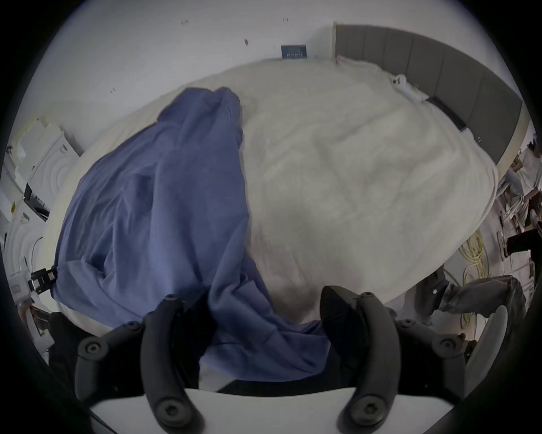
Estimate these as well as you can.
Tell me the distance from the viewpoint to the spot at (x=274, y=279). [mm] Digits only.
113
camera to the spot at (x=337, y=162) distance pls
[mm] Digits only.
160
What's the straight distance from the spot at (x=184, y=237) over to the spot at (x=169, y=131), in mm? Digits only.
306
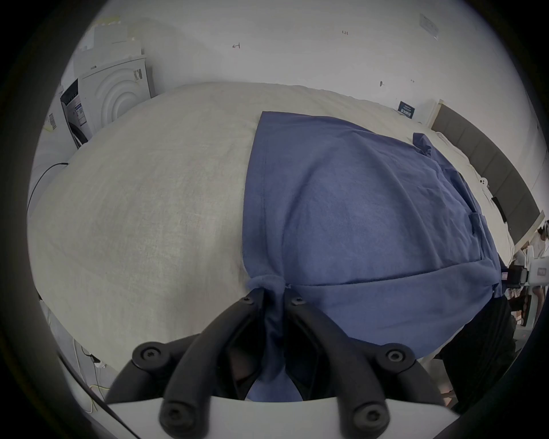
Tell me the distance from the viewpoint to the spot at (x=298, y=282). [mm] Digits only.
114
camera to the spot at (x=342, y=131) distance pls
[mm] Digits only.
264
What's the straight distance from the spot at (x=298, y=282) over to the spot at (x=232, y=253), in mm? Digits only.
55
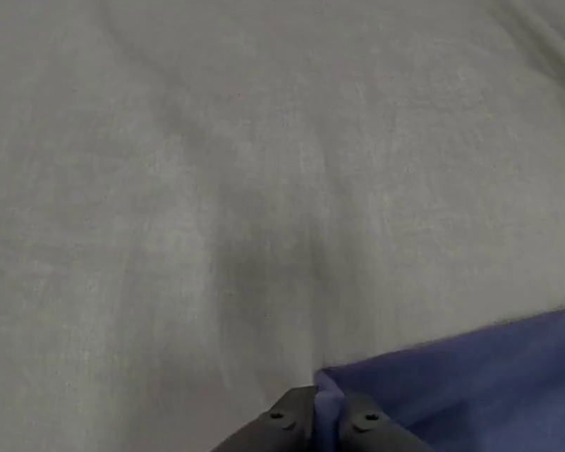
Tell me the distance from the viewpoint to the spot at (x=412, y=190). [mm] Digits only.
138
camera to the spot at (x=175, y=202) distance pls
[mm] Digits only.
150
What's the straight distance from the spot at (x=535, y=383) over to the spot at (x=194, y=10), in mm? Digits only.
285
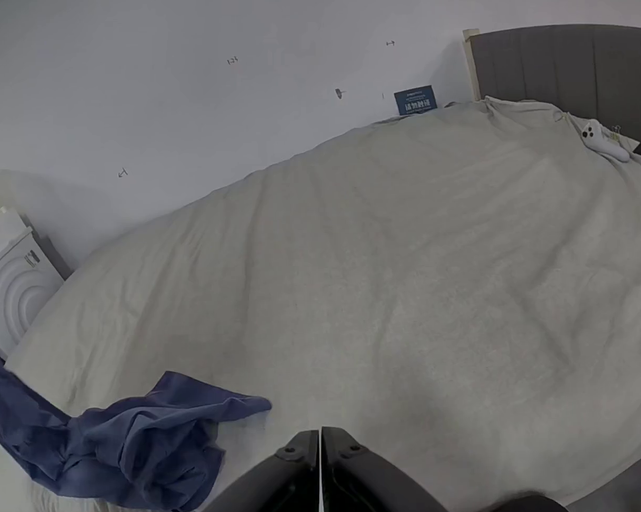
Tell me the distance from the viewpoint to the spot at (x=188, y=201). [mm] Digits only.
1254
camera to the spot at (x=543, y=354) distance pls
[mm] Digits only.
198
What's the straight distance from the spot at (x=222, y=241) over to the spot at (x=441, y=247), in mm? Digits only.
433
